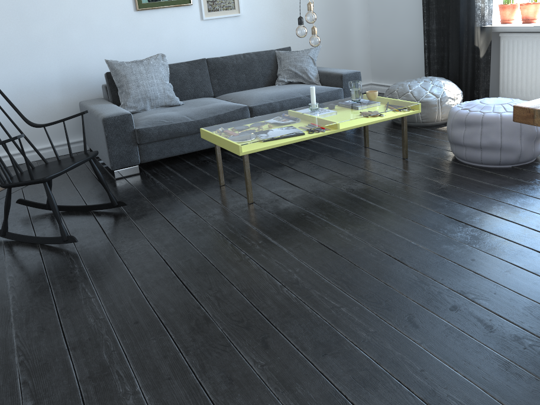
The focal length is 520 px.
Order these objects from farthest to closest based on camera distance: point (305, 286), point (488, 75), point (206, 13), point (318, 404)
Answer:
1. point (206, 13)
2. point (488, 75)
3. point (305, 286)
4. point (318, 404)

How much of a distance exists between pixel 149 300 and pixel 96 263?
52cm

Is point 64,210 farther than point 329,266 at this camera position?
Yes

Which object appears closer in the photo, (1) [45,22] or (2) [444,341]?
(2) [444,341]

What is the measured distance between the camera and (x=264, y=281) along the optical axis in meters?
2.33

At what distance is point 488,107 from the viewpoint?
337 cm

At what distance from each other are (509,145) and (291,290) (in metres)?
1.89

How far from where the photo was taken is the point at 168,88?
433 cm

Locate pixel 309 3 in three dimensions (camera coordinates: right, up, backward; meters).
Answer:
(0.25, 1.25, -3.17)

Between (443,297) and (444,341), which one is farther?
(443,297)

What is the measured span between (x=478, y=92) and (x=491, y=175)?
180 cm

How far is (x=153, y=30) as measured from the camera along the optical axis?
4795 mm

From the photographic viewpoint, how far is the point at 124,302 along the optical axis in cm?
227

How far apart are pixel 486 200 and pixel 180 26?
3.34 m

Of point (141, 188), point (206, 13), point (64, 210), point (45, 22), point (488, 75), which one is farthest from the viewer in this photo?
point (206, 13)

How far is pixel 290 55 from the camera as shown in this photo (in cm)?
496

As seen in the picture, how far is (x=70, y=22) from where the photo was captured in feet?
14.5

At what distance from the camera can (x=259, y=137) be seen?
1094cm

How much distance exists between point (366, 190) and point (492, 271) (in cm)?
109

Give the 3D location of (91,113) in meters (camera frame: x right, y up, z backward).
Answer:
(-1.42, 0.70, -4.05)

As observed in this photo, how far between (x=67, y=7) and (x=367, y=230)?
3.38m

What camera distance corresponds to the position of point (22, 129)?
14.8ft

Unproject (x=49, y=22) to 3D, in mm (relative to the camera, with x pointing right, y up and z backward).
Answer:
(-1923, 1558, -4345)
